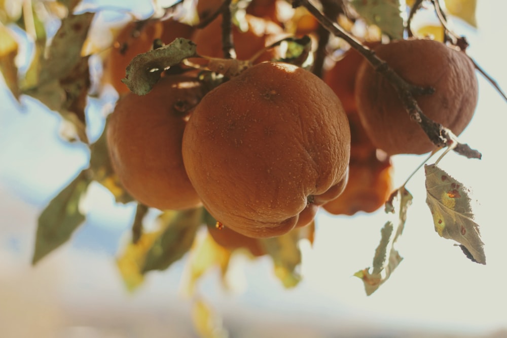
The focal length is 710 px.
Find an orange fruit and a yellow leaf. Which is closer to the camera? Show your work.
Orange fruit: pixel (267, 149), depth ≈ 29.5 cm
Yellow leaf: pixel (387, 243), depth ≈ 32.7 cm
Comparison: 29.5 < 32.7
Closer to the camera: orange fruit
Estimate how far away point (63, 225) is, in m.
0.46
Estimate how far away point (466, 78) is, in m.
0.36
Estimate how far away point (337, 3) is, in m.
0.44
